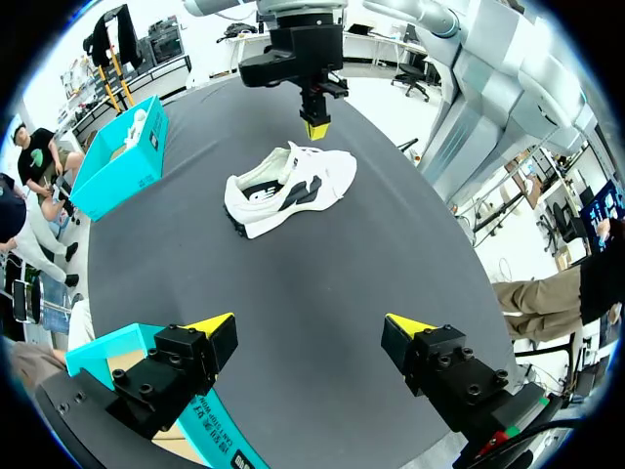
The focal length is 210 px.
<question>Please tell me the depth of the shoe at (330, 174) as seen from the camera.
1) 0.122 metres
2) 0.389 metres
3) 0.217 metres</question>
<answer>2)</answer>
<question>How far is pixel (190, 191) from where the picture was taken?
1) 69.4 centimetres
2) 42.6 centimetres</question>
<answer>2)</answer>
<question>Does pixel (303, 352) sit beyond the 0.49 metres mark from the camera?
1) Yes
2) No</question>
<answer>2)</answer>
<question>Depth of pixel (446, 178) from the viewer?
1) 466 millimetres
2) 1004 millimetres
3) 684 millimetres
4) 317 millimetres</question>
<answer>3)</answer>
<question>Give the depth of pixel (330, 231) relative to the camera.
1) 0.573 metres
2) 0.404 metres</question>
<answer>2)</answer>
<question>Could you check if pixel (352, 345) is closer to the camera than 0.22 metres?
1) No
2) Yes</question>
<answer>1)</answer>
